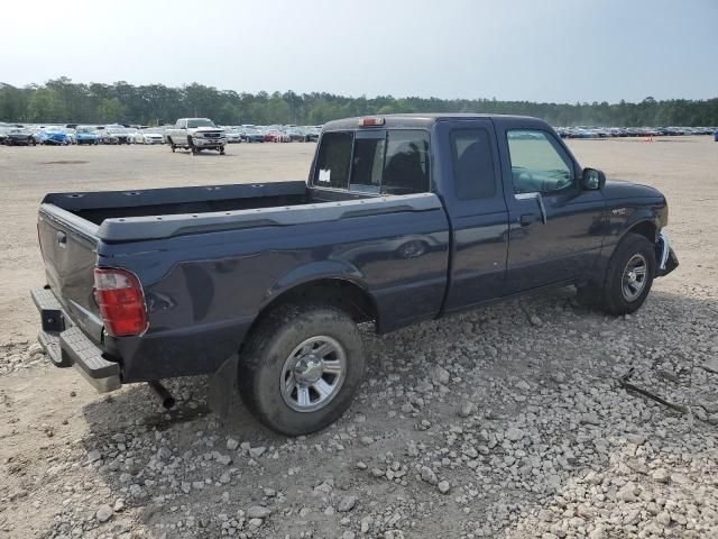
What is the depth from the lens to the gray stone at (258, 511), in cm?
288.5
